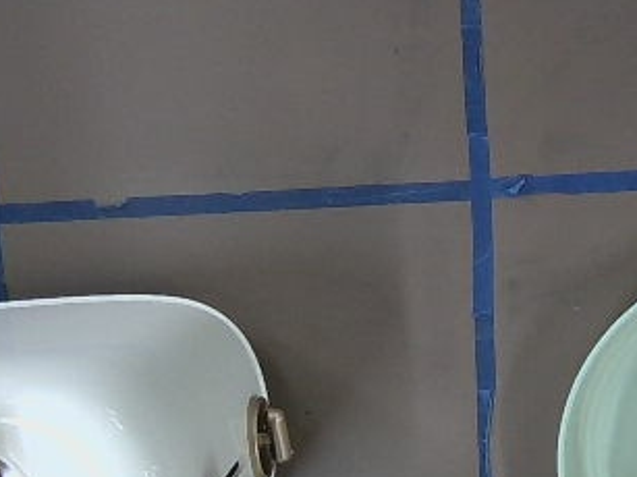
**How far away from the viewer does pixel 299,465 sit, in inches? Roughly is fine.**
It's 20 in away.

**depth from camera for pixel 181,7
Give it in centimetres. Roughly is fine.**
Roughly 48 cm.

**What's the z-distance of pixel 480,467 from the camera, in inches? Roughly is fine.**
19 in.

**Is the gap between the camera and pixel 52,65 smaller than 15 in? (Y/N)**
N

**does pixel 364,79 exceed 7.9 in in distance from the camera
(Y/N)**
Y

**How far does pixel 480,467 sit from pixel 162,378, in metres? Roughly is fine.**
They're about 0.19 m apart.

